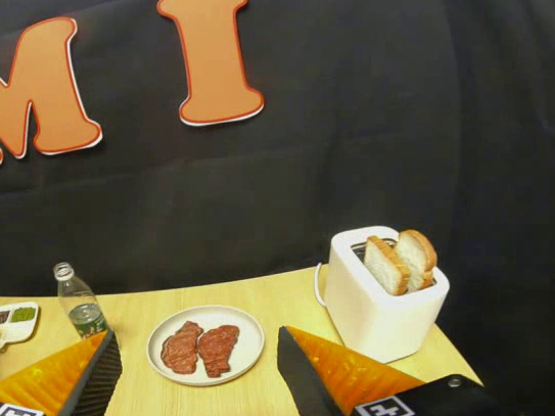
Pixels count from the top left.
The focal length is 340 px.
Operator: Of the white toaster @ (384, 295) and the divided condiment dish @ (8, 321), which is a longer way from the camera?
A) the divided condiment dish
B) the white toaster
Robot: A
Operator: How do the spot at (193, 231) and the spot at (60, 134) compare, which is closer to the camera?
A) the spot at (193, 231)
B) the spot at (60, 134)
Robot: B
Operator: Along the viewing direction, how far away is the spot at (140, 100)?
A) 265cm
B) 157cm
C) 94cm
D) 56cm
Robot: D
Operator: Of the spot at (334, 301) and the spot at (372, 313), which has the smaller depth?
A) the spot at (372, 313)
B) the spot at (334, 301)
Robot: A
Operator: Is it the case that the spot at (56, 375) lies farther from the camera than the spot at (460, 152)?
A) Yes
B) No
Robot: B
